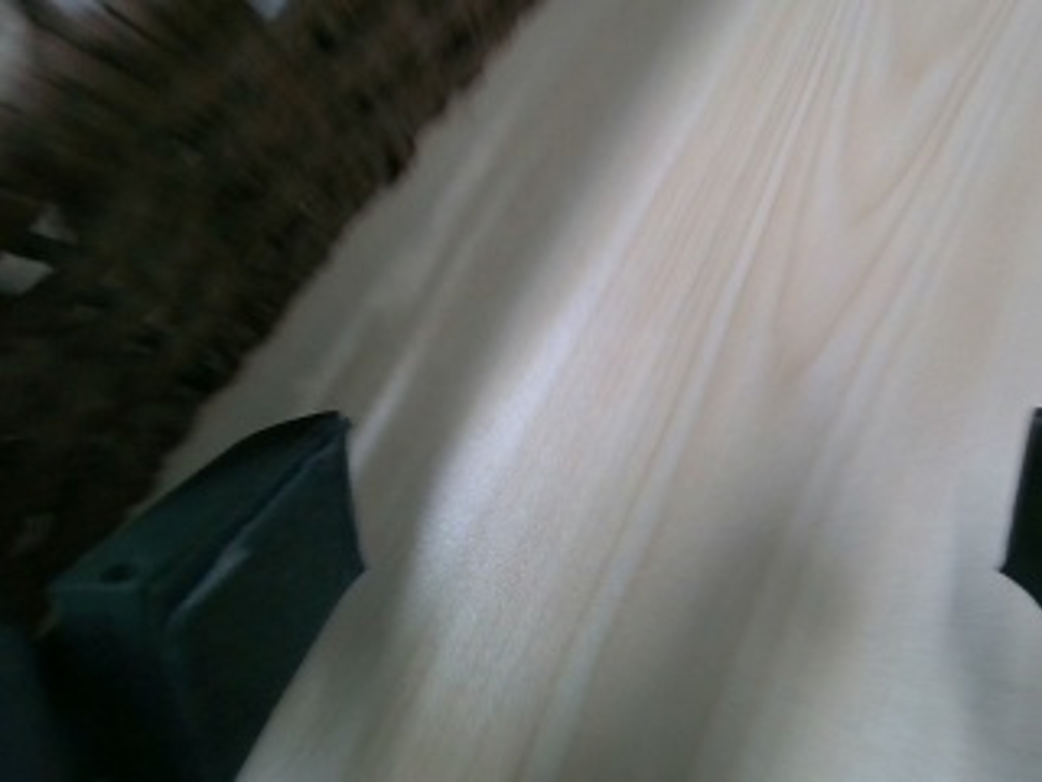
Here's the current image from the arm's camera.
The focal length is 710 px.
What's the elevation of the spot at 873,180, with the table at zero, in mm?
0 mm
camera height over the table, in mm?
118 mm
